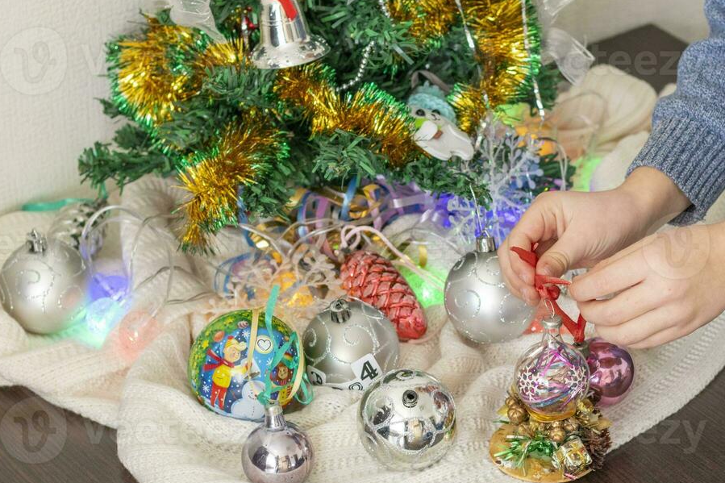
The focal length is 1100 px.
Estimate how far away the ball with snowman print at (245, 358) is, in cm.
84.8
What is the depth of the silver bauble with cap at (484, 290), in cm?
91.8
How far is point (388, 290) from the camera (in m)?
0.948
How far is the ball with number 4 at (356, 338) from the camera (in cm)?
87.8
